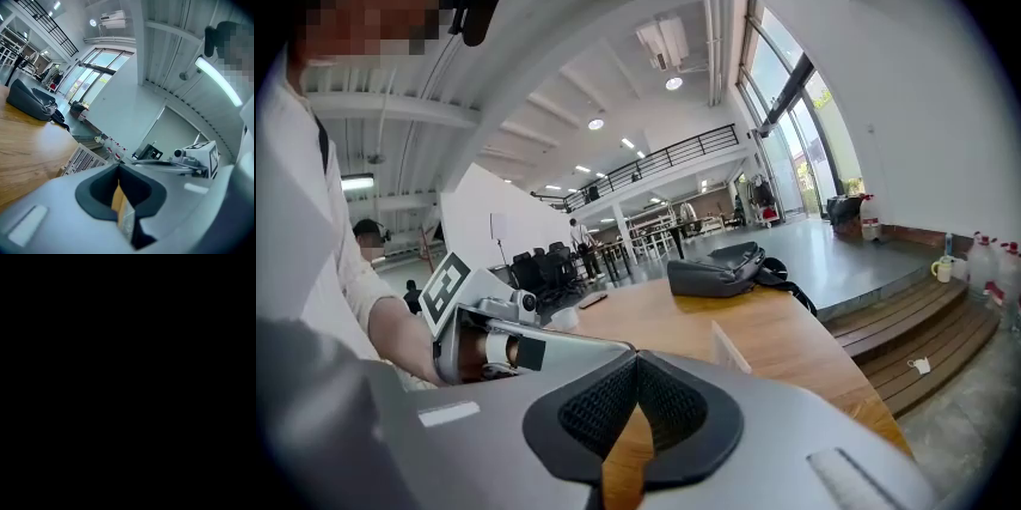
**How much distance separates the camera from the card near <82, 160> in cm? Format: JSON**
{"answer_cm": 16}

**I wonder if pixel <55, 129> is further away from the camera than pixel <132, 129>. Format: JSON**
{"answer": false}

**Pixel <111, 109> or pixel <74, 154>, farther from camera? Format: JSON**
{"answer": "pixel <111, 109>"}

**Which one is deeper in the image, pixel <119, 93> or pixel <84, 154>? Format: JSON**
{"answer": "pixel <119, 93>"}

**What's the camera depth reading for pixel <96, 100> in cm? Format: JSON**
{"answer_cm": 262}

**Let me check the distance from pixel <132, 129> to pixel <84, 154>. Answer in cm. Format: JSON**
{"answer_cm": 228}

